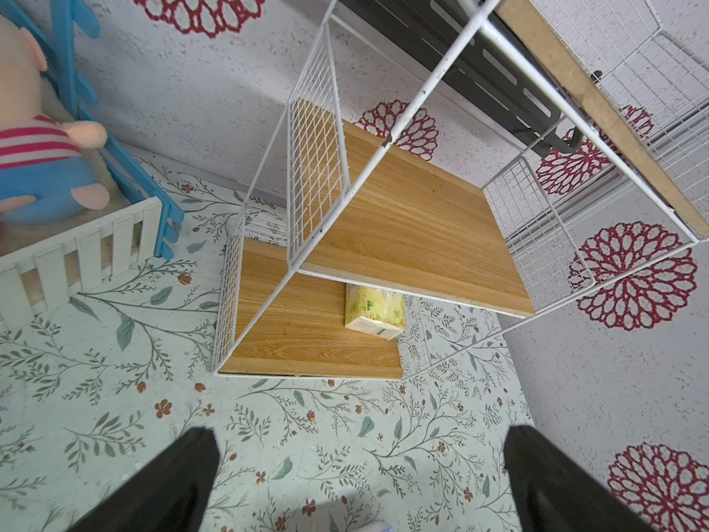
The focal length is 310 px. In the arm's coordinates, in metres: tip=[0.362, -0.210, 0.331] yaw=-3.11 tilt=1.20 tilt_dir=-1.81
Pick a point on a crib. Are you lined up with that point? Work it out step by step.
Crib: at (38, 290)
Going straight down, the gripper lands at: (183, 493)
Gap right in the picture ≈ -0.176 m
Gap up in the picture ≈ 0.140 m
Picture right, in the arm's axes = (cos(yaw), sin(yaw)) = (cos(-3.11), sin(-3.11)) = (-1.000, -0.032)
Picture up, in the arm's axes = (-sin(yaw), cos(yaw)) = (0.032, -1.000)
Move = gap right × picture right + gap up × picture up = -0.176 × (-1.000, -0.032) + 0.140 × (0.032, -1.000) = (0.180, -0.134) m
Target = tip + move = (0.362, -0.210) + (0.180, -0.134) = (0.542, -0.344) m
Distance to move = √(0.180² + (-0.134)²) = 0.224 m
Lined up (within 0.02 m)? 0.224 ≥ 0.02, so no
